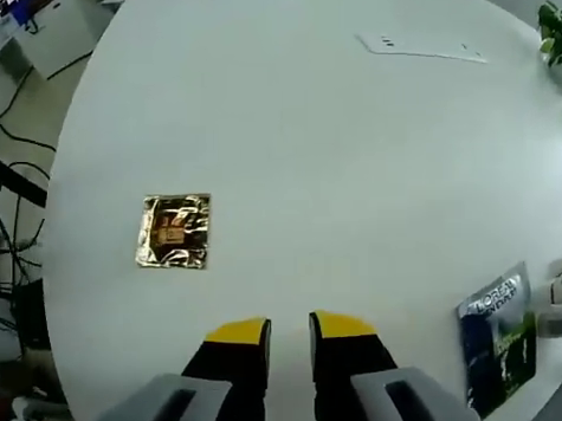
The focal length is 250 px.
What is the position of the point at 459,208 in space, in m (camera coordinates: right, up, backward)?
(0.171, 0.000, -0.195)

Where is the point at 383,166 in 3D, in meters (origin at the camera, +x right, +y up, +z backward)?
(0.093, 0.039, -0.210)

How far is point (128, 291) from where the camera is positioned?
0.574 ft

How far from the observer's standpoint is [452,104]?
241 mm

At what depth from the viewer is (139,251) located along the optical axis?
187 millimetres

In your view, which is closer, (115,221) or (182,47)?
(115,221)

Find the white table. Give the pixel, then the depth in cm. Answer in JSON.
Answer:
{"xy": [346, 141], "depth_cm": 21.9}

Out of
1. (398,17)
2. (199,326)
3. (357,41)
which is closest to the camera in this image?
(199,326)

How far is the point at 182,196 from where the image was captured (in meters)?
0.202

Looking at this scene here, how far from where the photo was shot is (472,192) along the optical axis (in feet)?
0.659

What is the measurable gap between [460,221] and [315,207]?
14.3 centimetres

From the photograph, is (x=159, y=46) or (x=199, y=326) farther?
(x=159, y=46)

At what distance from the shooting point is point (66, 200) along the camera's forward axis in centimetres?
20.3

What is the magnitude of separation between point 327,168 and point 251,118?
0.088 meters

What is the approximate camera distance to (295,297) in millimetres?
175

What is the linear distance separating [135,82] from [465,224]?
41.5 centimetres

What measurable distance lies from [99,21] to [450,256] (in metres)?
2.560

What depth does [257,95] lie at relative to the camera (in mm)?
239
